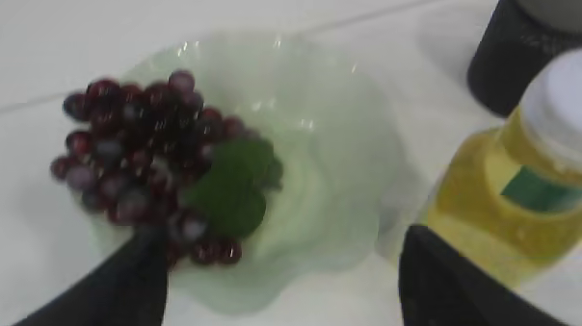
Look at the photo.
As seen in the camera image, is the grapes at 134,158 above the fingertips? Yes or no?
Yes
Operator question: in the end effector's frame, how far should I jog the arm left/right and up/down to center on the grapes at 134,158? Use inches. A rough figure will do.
4 to the left / 2 down
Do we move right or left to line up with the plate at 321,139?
right
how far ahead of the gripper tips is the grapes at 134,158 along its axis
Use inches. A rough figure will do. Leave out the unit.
7
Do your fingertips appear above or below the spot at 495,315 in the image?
Above
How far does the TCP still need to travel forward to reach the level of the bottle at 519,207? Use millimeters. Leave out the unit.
69
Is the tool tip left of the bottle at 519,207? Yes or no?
Yes
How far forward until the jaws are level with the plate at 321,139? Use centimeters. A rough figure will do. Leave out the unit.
24
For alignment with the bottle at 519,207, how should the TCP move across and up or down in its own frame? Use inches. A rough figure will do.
4 to the right / 1 down
